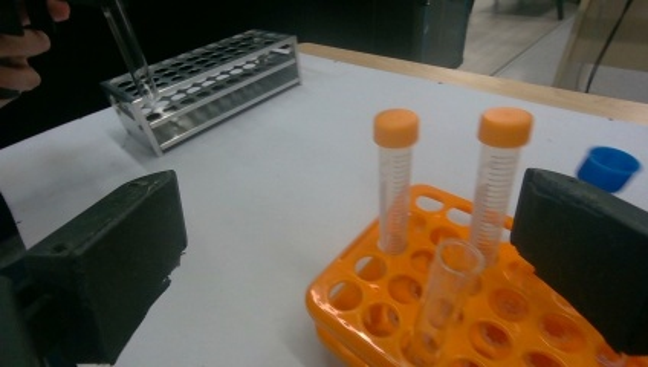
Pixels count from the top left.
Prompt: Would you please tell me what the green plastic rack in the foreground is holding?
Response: The rack is orange; it holds tubes.

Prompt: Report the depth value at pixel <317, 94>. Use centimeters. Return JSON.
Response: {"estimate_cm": 48.9}

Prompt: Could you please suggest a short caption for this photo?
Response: Tubes and racks on a table

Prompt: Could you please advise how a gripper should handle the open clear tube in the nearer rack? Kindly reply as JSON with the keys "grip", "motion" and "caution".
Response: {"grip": "close gently around the tube's sides", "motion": "lift straight up until clear of the rack", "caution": "keep it upright and avoid squeezing hard, as it may be fragile"}

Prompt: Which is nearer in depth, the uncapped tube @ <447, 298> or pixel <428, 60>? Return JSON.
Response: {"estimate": "uncapped tube @ <447, 298>"}

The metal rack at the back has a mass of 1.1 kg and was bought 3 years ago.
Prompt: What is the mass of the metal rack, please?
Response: The metal rack has a mass of 1.1 kg.

